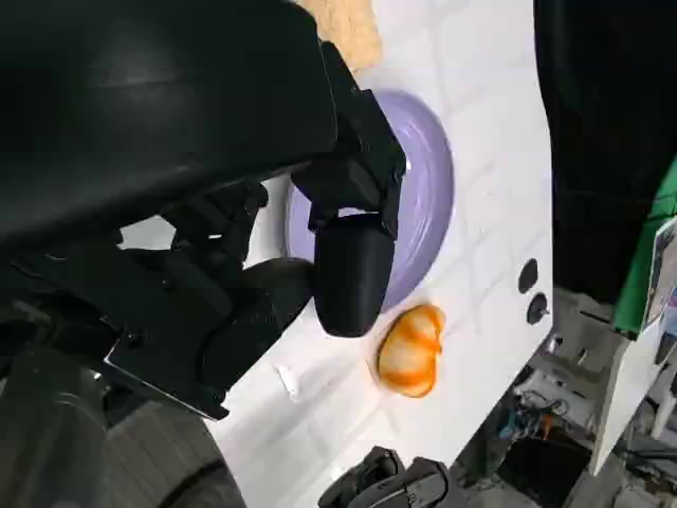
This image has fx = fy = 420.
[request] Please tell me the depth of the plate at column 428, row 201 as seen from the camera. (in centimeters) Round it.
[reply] 42 cm
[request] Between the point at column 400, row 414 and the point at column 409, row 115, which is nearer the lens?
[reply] the point at column 409, row 115
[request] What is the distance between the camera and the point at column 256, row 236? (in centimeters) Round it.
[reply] 31 cm
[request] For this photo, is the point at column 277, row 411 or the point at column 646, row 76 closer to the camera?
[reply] the point at column 277, row 411
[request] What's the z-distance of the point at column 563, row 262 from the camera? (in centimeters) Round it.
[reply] 98 cm
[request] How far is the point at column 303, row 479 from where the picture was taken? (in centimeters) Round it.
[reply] 42 cm
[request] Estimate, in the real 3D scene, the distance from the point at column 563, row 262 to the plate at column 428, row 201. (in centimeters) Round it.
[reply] 71 cm
